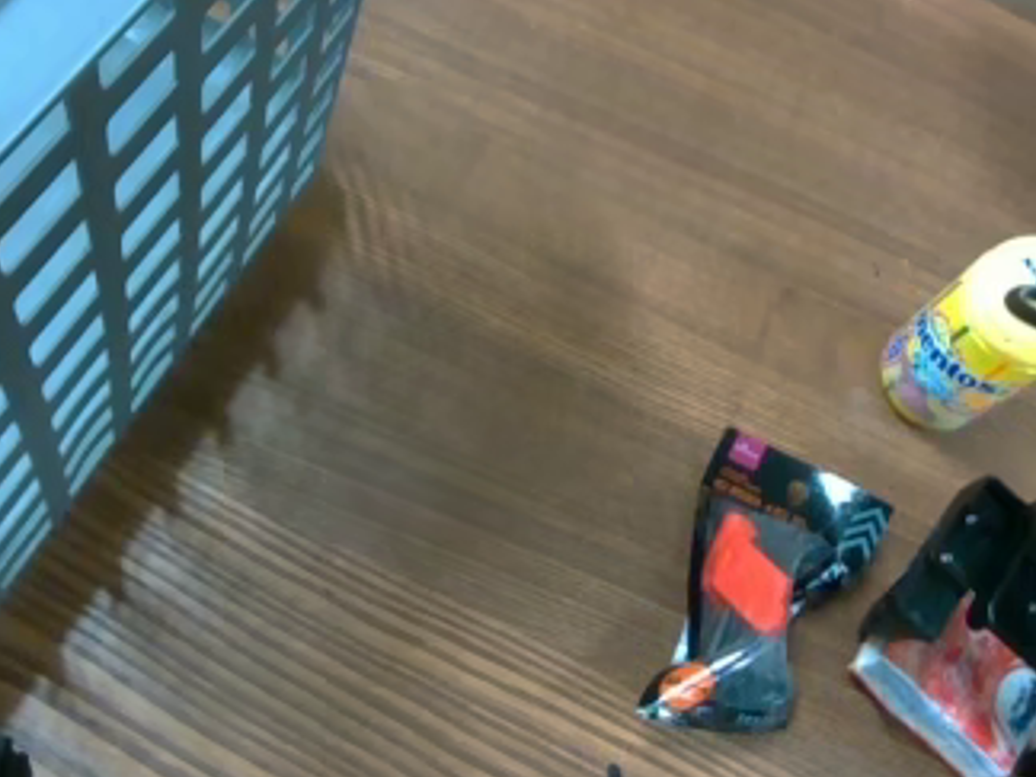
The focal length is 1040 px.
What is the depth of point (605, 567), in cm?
43.9
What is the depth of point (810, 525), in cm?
43.6
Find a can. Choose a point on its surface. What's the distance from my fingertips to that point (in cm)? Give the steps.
Where the fingertips would meet: at (521, 768), depth ≈ 9.5 cm
Can: at (967, 353), depth ≈ 45.0 cm
Forward = object depth − fingertip depth = 45.0 − 9.5 = 35.5 cm
Right of the fingertips ≈ 19.0 cm
Down from the fingertips ≈ -5.5 cm
Total distance = √(forward² + right² + down²) = √(35.5² + 19.0² + (-5.5)²) = 40.6 cm
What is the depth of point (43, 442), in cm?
29.1
